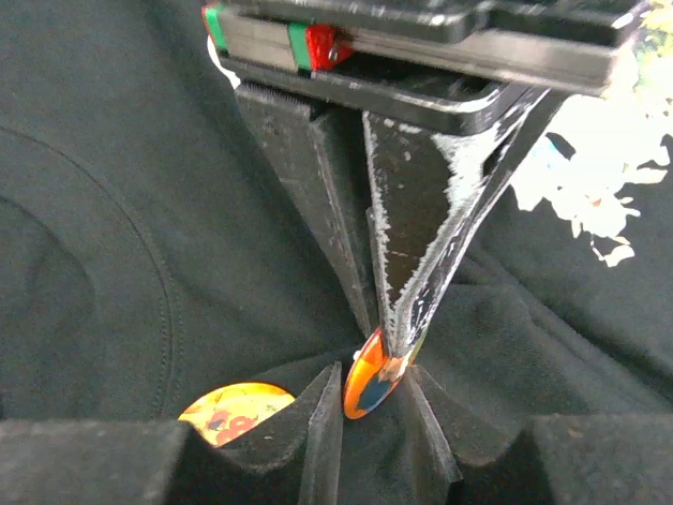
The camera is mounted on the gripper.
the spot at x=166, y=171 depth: 0.177 m
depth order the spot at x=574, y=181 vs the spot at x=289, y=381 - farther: The spot at x=574, y=181
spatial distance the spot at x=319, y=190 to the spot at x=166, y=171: 0.096 m
